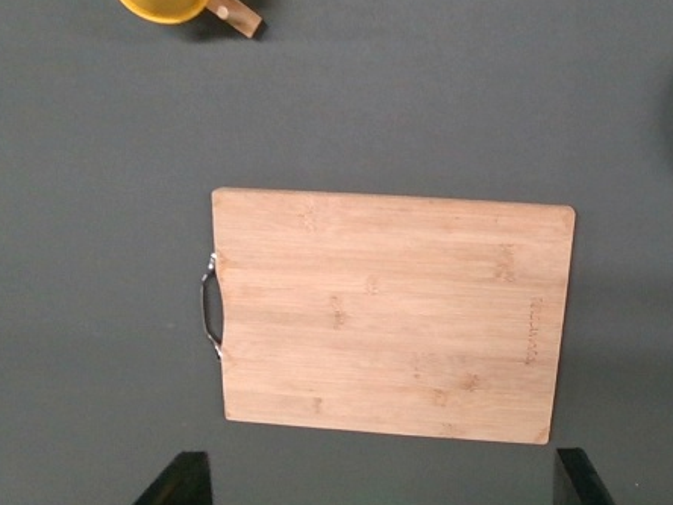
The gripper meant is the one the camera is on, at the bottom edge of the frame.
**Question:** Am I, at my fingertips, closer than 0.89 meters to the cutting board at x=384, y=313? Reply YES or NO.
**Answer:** YES

